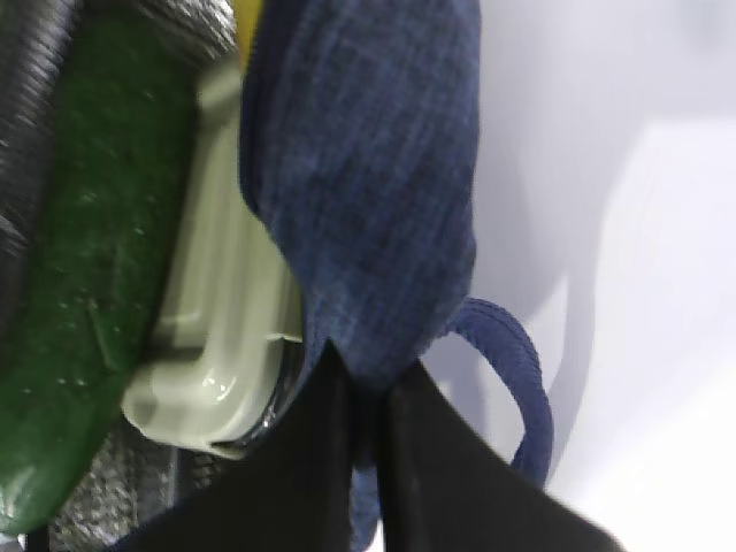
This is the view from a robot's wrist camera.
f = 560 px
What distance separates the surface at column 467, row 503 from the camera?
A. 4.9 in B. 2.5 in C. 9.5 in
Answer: B
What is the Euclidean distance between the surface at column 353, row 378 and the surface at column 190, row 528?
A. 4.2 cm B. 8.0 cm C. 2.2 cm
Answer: A
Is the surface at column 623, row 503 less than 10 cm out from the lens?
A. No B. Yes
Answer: A
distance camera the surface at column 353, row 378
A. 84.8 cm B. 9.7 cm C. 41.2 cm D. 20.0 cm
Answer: B
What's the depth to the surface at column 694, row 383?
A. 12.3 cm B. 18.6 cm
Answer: B
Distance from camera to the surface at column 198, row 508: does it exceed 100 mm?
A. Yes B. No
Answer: B
